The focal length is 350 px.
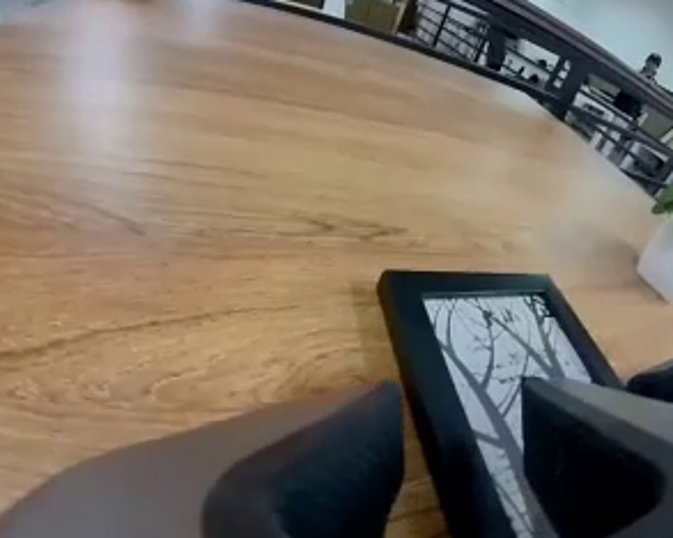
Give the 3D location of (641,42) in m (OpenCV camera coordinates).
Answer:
(4.155, -3.232, 2.948)

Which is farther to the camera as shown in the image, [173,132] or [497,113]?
[497,113]

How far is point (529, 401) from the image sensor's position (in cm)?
8.8

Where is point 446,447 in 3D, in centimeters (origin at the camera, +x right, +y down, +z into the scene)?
(3.8, 7.0, 12.5)

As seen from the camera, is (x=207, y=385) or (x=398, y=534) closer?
(x=398, y=534)

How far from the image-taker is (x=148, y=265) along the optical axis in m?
0.155

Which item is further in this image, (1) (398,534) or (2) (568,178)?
(2) (568,178)

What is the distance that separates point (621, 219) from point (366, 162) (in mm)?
326

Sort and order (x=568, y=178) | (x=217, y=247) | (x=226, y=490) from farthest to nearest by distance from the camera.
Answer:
(x=568, y=178) > (x=217, y=247) > (x=226, y=490)

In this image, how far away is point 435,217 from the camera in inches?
9.04

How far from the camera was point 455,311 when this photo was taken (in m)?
0.161

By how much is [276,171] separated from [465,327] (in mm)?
151

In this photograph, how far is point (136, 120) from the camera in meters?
0.227

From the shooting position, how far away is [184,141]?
8.81 inches

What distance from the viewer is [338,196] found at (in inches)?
8.72

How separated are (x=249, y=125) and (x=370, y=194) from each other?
11.0 cm

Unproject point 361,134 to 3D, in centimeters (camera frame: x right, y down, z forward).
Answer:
(1.8, -11.7, 29.3)

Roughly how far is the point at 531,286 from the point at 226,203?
0.178 metres

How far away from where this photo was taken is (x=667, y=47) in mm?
2658

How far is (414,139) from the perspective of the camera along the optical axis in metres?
0.317

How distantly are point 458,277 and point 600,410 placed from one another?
0.118 m

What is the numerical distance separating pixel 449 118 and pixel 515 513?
415 millimetres

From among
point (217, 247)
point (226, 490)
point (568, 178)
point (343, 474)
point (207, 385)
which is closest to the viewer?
point (226, 490)
